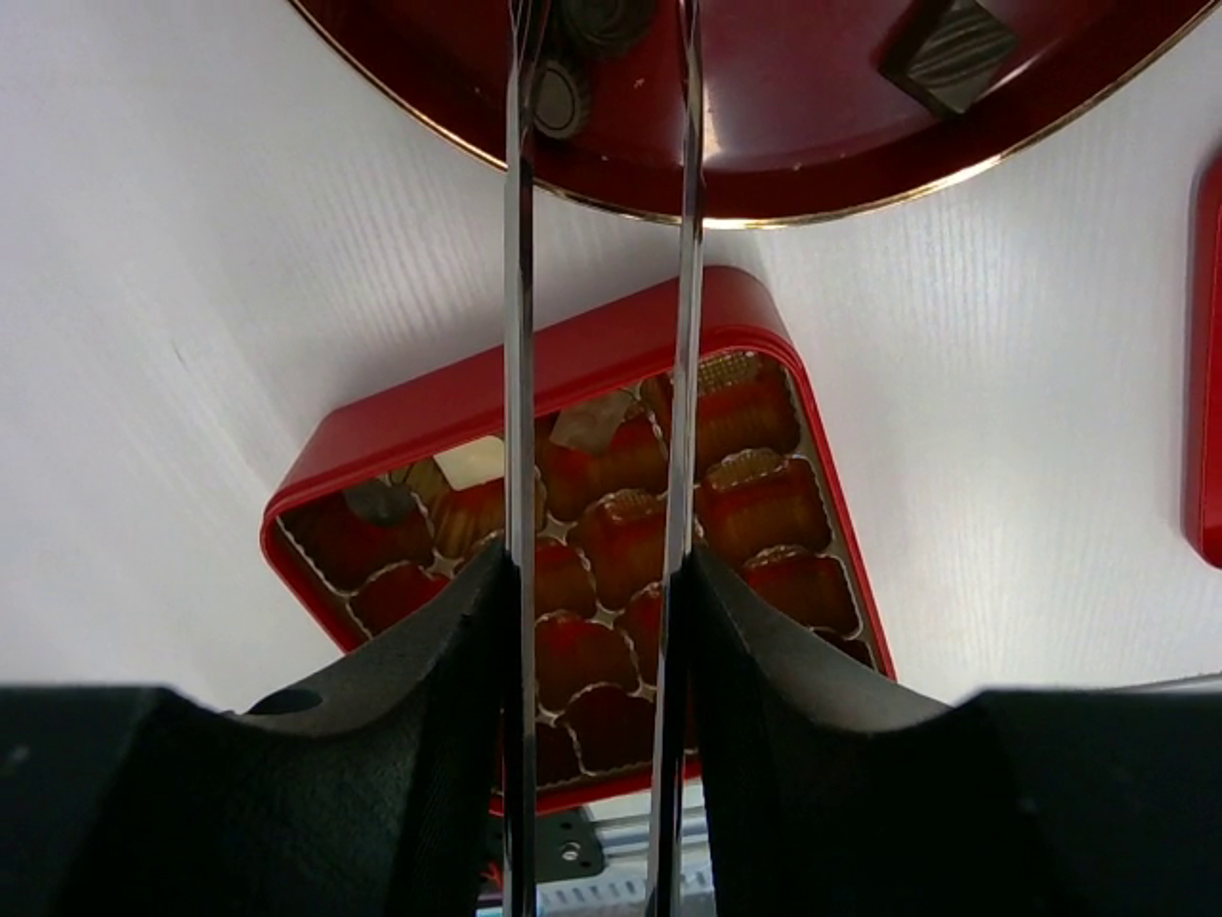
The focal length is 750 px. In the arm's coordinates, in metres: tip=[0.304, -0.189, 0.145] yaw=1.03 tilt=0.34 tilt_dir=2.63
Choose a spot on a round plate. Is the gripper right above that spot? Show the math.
Round plate: pixel (812, 138)
Where the gripper would land: (600, 388)
Error right in the image ≈ 0.063 m
Error up in the image ≈ 0.062 m
Image right, in the arm's axes = (cos(yaw), sin(yaw)) = (cos(1.03), sin(1.03)) = (0.515, 0.857)
Image up, in the arm's axes = (-sin(yaw), cos(yaw)) = (-0.857, 0.515)
Move = error right × image right + error up × image up = 0.063 × (0.515, 0.857) + 0.062 × (-0.857, 0.515) = (-0.021, 0.086) m
Goal = tip + move = (0.304, -0.189) + (-0.021, 0.086) = (0.283, -0.103) m
Length of the move = √((-0.021)² + 0.086²) = 0.089 m
Lined up (within 0.02 m)? 0.089 ≥ 0.02, so no
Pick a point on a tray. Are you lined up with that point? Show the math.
Tray: pixel (363, 562)
Where the gripper would land: (600, 388)
Error right in the image ≈ -0.087 m
Error up in the image ≈ -0.080 m
Image right, in the arm's axes = (cos(yaw), sin(yaw)) = (cos(1.03), sin(1.03)) = (0.515, 0.857)
Image up, in the arm's axes = (-sin(yaw), cos(yaw)) = (-0.857, 0.515)
Move = error right × image right + error up × image up = -0.087 × (0.515, 0.857) + (-0.080) × (-0.857, 0.515) = (0.024, -0.116) m
Goal = tip + move = (0.304, -0.189) + (0.024, -0.116) = (0.328, -0.305) m
Length of the move = √(0.024² + (-0.116)²) = 0.118 m
Lined up (within 0.02 m)? 0.118 ≥ 0.02, so no
